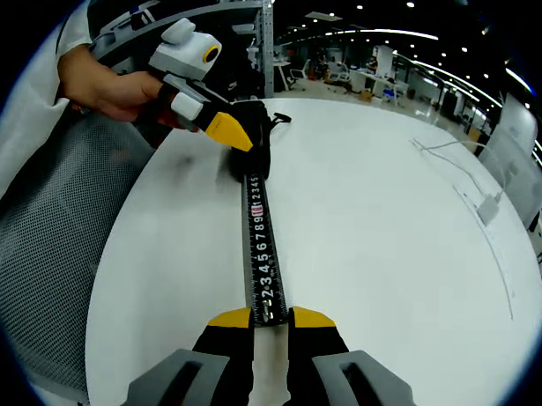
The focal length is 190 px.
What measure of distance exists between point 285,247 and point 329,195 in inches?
3.40

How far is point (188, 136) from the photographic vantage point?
357 mm

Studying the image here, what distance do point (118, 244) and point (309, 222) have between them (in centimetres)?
22.5

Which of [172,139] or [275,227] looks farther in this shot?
[172,139]

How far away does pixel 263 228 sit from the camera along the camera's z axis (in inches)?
6.36

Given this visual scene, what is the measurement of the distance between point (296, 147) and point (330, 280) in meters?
0.218

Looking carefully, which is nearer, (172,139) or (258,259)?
(258,259)

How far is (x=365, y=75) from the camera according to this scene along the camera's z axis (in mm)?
3124

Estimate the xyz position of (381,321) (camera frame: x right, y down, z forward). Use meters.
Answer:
(0.088, 0.093, 0.107)

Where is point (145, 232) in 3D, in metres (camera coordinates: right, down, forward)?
(-0.144, 0.032, 0.178)

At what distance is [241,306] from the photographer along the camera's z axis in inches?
4.99

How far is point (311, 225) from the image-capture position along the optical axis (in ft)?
0.589

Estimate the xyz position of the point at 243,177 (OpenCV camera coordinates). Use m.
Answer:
(-0.033, -0.031, 0.226)

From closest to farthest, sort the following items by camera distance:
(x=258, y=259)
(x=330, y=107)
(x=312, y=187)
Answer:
(x=258, y=259)
(x=312, y=187)
(x=330, y=107)

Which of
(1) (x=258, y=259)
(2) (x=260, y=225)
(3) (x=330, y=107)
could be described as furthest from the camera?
(3) (x=330, y=107)

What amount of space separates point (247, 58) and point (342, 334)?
118.7cm

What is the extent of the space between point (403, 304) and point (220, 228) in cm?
18.8

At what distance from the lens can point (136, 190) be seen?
0.235 m

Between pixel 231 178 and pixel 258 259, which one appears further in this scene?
pixel 231 178

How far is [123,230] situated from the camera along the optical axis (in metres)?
0.181

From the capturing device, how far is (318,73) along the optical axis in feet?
12.810

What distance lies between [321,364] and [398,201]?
221 mm

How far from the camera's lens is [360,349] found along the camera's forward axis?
0.309ft
